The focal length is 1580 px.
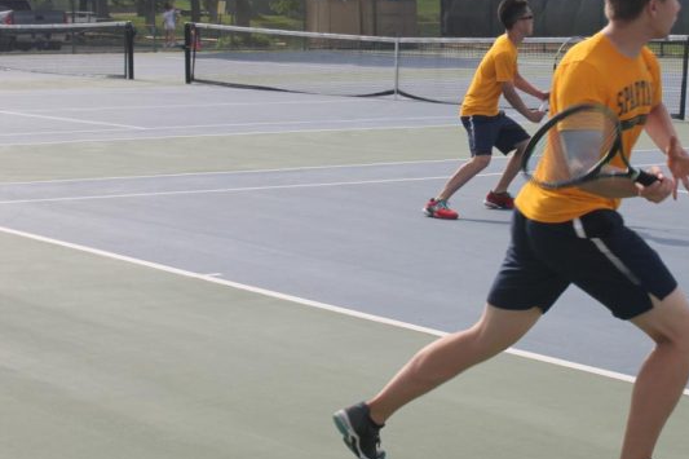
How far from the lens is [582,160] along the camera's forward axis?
4.66 meters

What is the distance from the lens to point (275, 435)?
229 inches

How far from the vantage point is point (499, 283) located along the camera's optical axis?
198 inches

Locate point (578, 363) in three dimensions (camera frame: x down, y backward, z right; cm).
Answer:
(59, -692, 103)

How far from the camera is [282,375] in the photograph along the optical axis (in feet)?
22.0

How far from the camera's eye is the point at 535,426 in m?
5.90

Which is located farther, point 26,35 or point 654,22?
point 26,35

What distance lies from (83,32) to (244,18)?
16.1 ft

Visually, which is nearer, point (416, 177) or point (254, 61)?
point (416, 177)

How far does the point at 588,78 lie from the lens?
186 inches

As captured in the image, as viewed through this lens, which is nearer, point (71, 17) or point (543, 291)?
point (543, 291)

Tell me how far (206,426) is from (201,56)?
34.2m

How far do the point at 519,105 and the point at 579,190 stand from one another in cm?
701

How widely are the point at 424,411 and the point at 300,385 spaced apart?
2.10 feet

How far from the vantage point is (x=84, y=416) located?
6054mm

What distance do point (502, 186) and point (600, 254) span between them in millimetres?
7226

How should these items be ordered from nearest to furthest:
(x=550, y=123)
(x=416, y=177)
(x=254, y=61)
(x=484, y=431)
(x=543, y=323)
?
(x=550, y=123), (x=484, y=431), (x=543, y=323), (x=416, y=177), (x=254, y=61)

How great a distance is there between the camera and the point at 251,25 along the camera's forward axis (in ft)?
145

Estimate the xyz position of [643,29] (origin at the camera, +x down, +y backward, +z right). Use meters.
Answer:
(-0.61, -4.78, 0.91)

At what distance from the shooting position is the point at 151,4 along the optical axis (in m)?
43.2

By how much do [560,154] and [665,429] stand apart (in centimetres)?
153

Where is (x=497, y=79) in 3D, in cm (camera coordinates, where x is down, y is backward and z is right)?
(-112, -1171, 113)

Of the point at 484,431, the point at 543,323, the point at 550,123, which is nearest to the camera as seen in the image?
the point at 550,123
